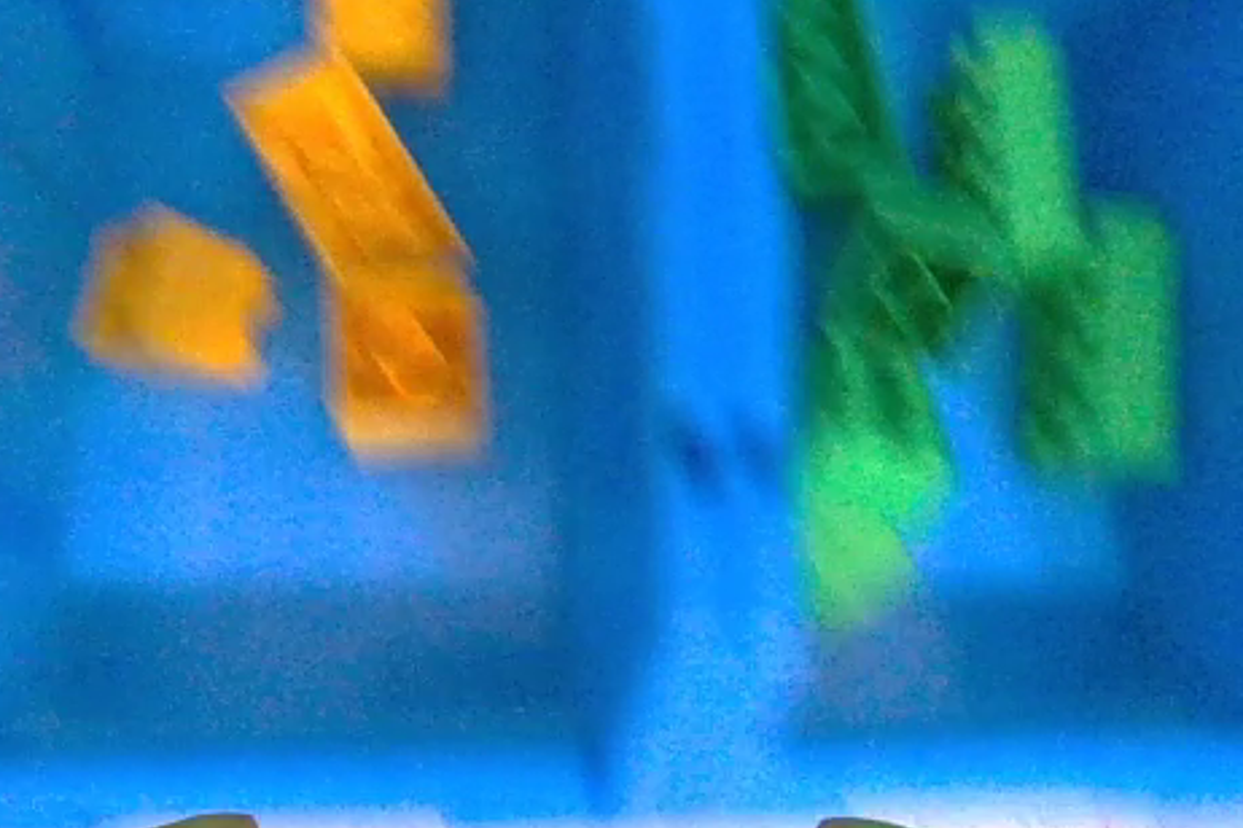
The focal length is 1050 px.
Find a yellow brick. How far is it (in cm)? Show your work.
Location: (353, 189)
Opposite edges: (289, 203), (398, 139)
Size in pixels = sqrt((398 - 289)^2 + (203 - 139)^2) = 126 px
Real size ≈ 3.2 cm
Distance = focal length * real size / size in pixels = 1050 * 3.2 / 126 = 26.7 cm
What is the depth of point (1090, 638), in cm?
27.5
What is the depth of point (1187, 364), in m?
0.256
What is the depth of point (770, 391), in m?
0.166
